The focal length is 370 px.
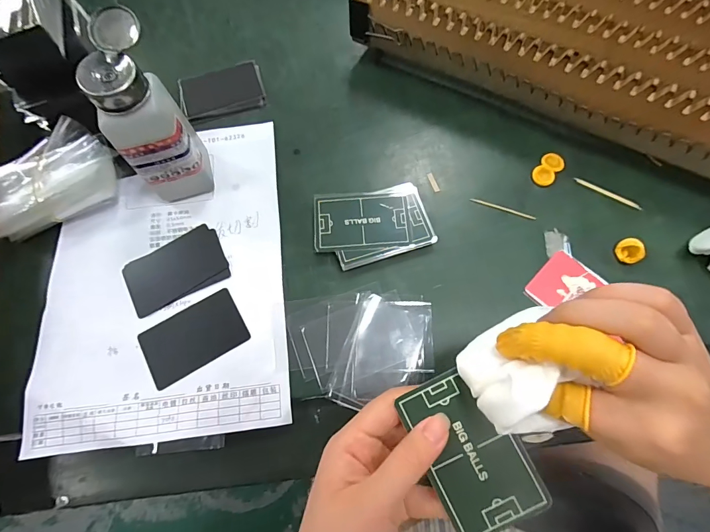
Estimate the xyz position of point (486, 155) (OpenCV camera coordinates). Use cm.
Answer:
(13.2, -11.1, 37.0)

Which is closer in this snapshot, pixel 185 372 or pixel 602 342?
pixel 602 342

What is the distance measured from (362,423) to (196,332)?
0.176 meters

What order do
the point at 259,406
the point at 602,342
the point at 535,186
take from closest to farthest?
the point at 602,342 → the point at 259,406 → the point at 535,186

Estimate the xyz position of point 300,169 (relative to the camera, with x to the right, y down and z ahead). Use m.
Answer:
(-0.054, -0.096, 0.367)

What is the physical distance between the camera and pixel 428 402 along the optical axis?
0.684 feet

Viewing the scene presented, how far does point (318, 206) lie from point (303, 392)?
0.535 ft

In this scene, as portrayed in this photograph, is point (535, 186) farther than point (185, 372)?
Yes

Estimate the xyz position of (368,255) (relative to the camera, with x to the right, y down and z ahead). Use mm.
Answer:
(12, -9, 326)

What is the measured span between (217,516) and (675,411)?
111.0 centimetres

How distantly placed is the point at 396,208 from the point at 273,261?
0.121 metres

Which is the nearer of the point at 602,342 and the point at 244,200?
the point at 602,342

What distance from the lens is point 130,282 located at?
0.329 meters

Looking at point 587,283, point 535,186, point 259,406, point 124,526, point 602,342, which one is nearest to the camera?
point 602,342

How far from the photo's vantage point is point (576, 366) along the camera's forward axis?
163 millimetres

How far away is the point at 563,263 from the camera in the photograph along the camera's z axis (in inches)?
13.06

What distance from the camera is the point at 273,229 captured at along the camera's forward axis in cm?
34.5

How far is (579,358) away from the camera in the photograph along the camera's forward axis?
0.162m

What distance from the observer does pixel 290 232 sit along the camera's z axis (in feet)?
1.125

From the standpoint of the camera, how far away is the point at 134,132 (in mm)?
282

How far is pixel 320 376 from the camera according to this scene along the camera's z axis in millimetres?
298

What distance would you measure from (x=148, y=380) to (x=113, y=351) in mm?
41

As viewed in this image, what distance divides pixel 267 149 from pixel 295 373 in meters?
0.223
